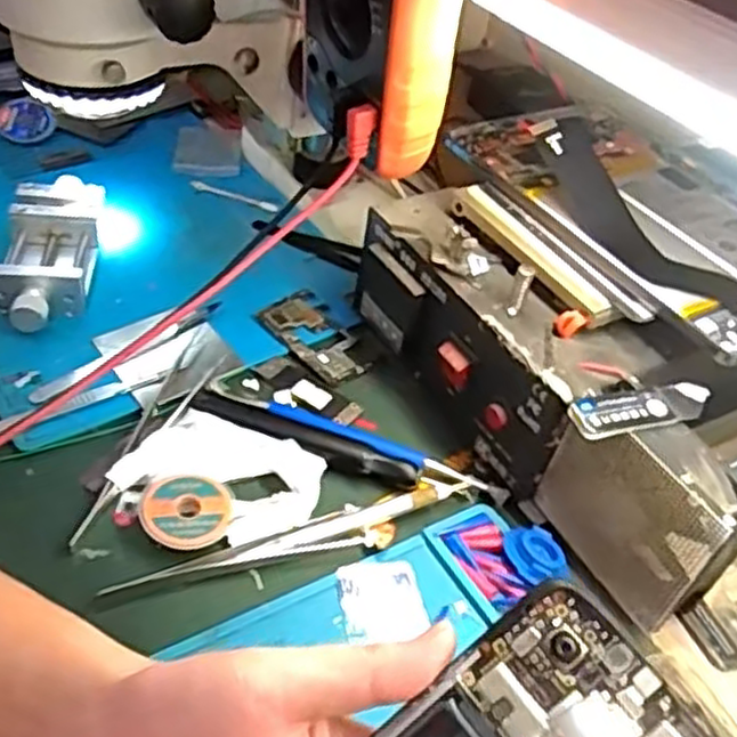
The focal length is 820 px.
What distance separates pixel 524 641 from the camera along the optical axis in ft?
0.857

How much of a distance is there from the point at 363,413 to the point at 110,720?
0.239 metres

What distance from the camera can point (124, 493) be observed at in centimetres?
40.4

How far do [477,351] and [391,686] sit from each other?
196 millimetres

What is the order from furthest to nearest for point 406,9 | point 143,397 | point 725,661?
point 143,397, point 725,661, point 406,9

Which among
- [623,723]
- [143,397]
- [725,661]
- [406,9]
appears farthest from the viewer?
[143,397]

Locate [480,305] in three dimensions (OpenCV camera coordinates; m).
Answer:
(0.055, -0.033, 0.418)

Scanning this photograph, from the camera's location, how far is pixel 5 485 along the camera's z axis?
39.9cm

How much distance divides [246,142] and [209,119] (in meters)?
0.061

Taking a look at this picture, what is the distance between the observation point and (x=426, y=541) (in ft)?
1.349

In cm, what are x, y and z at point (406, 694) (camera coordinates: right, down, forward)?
(1.0, 9.8, 26.1)

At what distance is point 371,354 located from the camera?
510 mm

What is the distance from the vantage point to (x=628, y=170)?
484 millimetres

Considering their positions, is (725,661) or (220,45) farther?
(220,45)

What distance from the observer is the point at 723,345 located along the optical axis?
0.371 meters

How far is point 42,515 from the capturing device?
390 millimetres

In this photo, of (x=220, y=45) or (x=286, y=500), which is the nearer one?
(x=286, y=500)

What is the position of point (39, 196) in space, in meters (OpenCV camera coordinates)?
(-0.220, -0.115, 0.523)

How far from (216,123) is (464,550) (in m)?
0.434

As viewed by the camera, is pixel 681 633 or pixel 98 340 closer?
pixel 681 633

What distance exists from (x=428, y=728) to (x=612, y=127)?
390 mm

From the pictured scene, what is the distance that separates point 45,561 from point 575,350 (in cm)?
26.8

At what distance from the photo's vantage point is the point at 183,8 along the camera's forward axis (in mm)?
397
